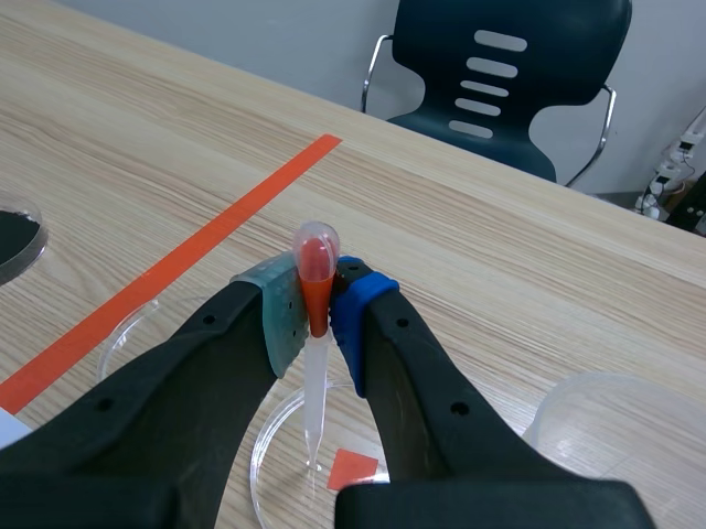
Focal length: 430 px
Operator: What's the camera depth reading for the wooden table at (474, 254), in cm?
Robot: 32.8
Operator: i need the depth for the surface at (88, 235)
Report lengths in cm.
Robot: 29.2
Operator: does the surface at (141, 320) sit further than 50 cm away from the lens
Yes or no?
Robot: no
Operator: please estimate depth for the surface at (432, 47)
Report lengths in cm.
Robot: 91.6
Operator: Now find how far the surface at (88, 235) is from the wooden table at (474, 254). Report lengths in cm.
Robot: 27.5
Operator: What's the 3D distance the surface at (141, 320) to the surface at (189, 464), in cm?
Robot: 20.4
Operator: Camera-to-surface at (98, 82) range, in cm?
Robot: 43.7
Operator: The surface at (495, 193) and the surface at (189, 464): which of them is farther from the lens?
Robot: surface at (495, 193)
